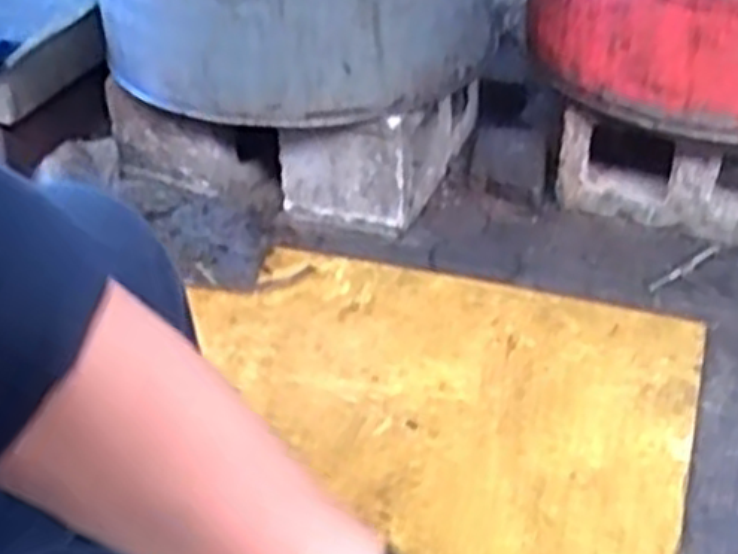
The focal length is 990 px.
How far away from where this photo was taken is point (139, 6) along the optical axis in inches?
50.71

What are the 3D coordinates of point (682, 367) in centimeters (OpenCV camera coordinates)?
(36.5, 10.5, 112.5)

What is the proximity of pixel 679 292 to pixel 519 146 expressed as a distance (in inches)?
15.84

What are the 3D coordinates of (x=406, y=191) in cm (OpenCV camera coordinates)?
(5.3, -12.0, 138.9)

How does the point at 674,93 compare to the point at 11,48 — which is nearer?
the point at 674,93

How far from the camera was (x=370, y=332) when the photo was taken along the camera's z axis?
1228 mm

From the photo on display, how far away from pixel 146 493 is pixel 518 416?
30.63 inches

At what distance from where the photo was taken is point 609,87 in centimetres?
123.9

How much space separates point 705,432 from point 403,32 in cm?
60.9

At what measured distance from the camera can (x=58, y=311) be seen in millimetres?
349

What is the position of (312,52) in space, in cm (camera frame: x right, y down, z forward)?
(-6.9, -27.7, 123.6)

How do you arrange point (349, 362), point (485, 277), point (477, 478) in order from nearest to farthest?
point (477, 478)
point (349, 362)
point (485, 277)

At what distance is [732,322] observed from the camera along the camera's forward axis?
1.189 metres

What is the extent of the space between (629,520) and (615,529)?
0.021 m

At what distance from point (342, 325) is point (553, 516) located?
0.392 meters

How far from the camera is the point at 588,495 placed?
999mm

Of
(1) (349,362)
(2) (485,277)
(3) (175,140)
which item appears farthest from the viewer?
(3) (175,140)

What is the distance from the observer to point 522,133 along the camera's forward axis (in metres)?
1.552

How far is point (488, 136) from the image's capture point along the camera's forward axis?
5.109 ft

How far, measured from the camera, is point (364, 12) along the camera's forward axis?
1.228m

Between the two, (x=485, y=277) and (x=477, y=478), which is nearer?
(x=477, y=478)

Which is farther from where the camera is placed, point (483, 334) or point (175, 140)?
point (175, 140)

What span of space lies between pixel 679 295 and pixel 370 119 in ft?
1.508
